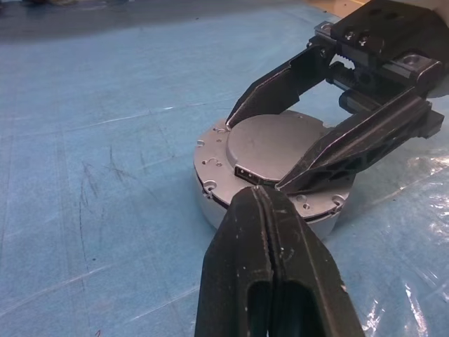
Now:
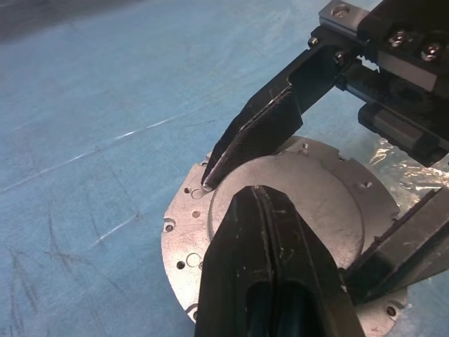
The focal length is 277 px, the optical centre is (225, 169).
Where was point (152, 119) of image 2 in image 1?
[193, 100]
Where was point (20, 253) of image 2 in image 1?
[89, 165]
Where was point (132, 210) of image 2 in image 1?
[170, 153]
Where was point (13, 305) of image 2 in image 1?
[82, 192]
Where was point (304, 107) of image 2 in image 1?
[301, 89]
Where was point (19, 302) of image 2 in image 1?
[86, 191]
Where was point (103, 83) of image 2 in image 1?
[160, 71]
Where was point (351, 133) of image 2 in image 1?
hidden
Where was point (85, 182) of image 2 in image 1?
[139, 131]
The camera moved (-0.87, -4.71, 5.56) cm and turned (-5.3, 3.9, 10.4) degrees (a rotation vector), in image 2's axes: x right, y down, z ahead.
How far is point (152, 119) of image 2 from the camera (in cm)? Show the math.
Match in image 1: (193, 100)
Lens distortion: small
Without the rotation = (193, 100) rotated by (5.3, -3.9, -10.4) degrees = (158, 80)
Parallax in y = 80 - 119 = -39 px
Pixels from centre = 80 - 169 = -89 px
Depth = (focal length * move down - pixels from centre * move ahead) / parallax = (277 * (-4.71) - (-89) * 5.56) / (-39) = (-1304.67 - (-494.84)) / (-39) = -809.83 / (-39) = 20.8 cm
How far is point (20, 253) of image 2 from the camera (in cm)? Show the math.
Match in image 1: (89, 165)
Lens distortion: too large to triangulate
Estimated depth: about 14.5 cm
